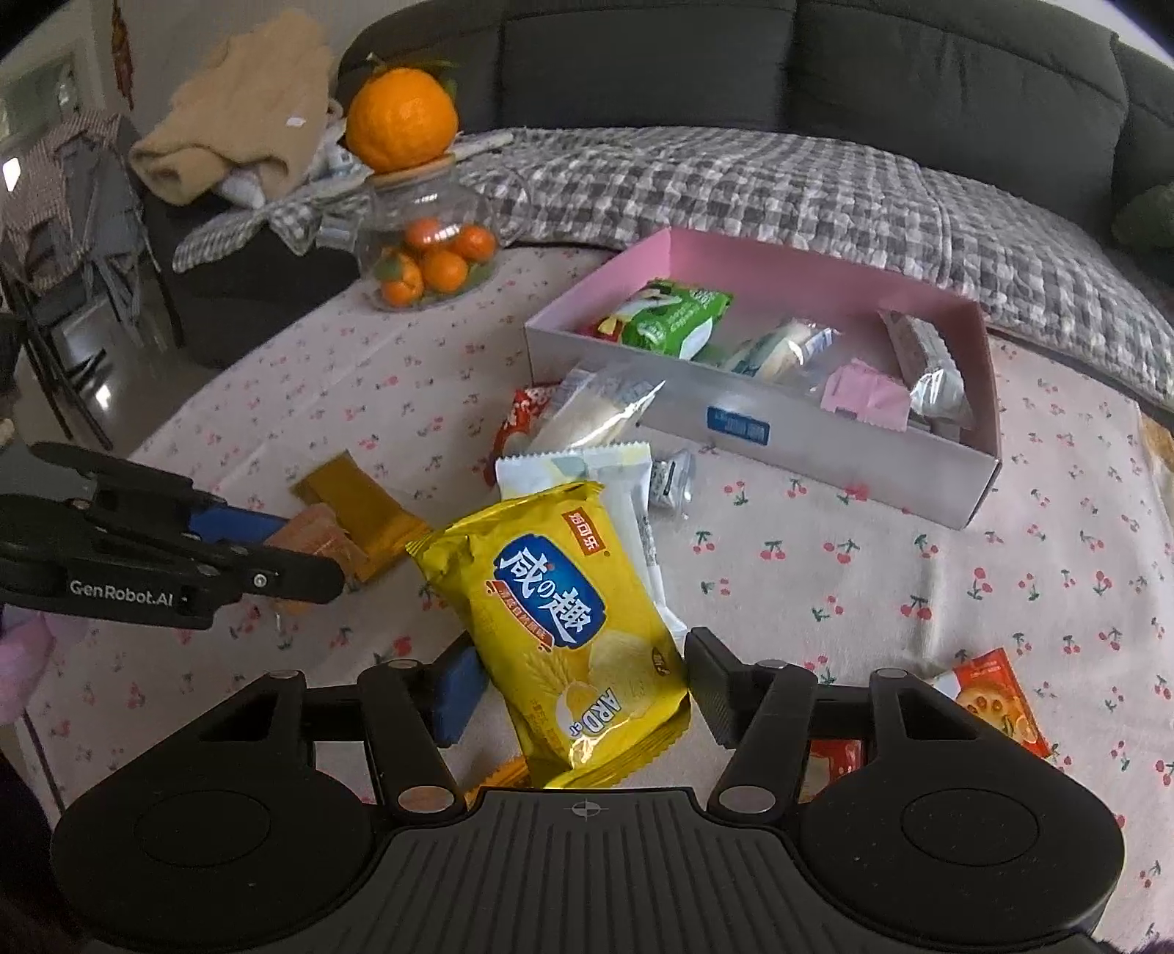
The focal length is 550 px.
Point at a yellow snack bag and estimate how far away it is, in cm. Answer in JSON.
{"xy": [572, 641], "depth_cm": 12.3}
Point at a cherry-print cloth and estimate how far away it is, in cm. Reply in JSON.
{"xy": [841, 584], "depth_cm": 20.5}
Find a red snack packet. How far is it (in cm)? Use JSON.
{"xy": [984, 684], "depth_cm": 15.4}
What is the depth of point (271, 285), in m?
0.726
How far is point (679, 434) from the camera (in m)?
0.277
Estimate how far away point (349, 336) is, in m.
0.426
